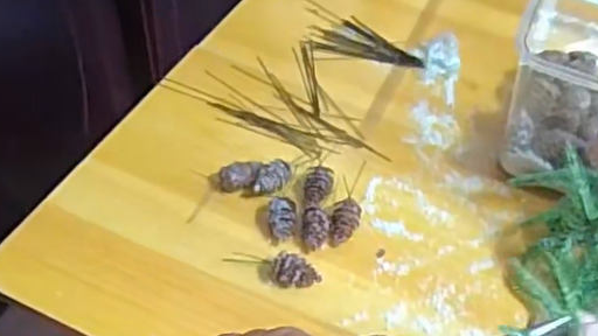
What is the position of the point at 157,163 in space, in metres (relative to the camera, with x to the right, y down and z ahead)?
(-0.114, -0.003, 0.554)

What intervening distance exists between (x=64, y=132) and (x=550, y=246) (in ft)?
2.232

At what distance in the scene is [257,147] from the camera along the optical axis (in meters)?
0.573

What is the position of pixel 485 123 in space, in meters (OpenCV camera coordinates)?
(0.169, -0.041, 0.610)

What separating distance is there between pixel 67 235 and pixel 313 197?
0.184m

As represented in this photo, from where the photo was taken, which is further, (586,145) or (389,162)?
(389,162)

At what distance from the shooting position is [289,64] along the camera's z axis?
64.5 cm

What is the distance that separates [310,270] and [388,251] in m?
0.068

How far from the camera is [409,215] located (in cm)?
53.9

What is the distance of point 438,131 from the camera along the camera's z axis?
0.602 meters

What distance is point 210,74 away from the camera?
62.9 cm

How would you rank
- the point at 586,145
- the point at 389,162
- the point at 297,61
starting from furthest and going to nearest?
1. the point at 297,61
2. the point at 389,162
3. the point at 586,145

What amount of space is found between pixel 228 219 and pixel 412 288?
5.86 inches

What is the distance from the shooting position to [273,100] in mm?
611

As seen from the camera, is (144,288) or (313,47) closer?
(144,288)

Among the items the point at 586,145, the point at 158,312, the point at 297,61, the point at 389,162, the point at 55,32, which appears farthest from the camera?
the point at 55,32

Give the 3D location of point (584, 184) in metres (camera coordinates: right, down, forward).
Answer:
(0.201, 0.012, 0.469)

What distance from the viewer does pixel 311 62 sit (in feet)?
2.134

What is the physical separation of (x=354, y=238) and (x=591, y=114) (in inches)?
8.69

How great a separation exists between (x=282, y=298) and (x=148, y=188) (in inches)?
5.57

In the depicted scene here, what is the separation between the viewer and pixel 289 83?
62.8cm

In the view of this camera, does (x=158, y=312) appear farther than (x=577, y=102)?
No

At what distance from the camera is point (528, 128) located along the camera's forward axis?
0.524 metres
